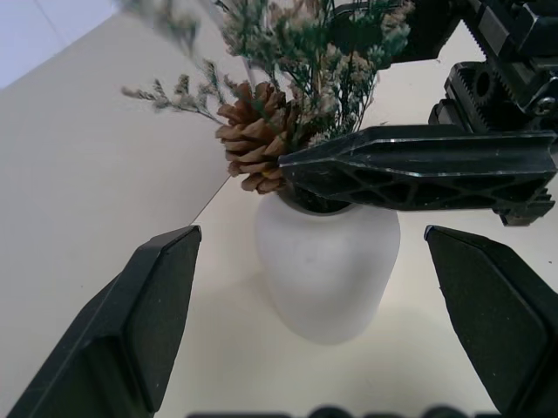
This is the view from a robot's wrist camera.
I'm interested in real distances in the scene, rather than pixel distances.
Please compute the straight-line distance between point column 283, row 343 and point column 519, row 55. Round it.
About 0.22m.
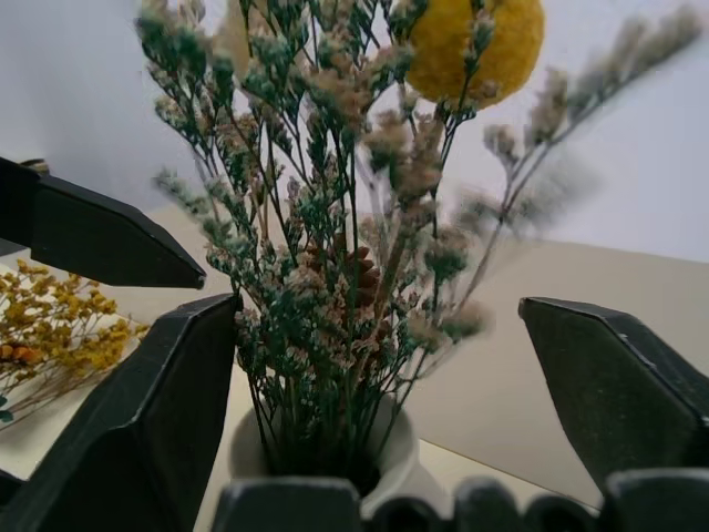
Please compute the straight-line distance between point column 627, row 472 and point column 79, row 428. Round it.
About 0.08m.
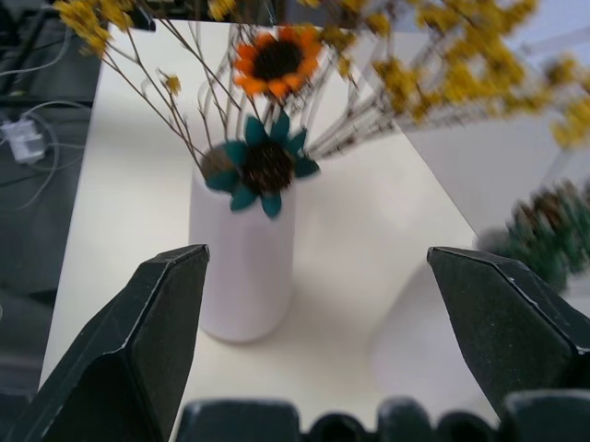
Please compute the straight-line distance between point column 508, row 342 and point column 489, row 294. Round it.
About 0.01m.
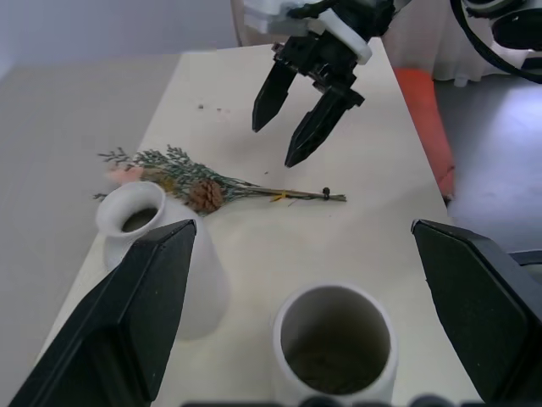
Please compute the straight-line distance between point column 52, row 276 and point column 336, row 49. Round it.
About 0.37m.
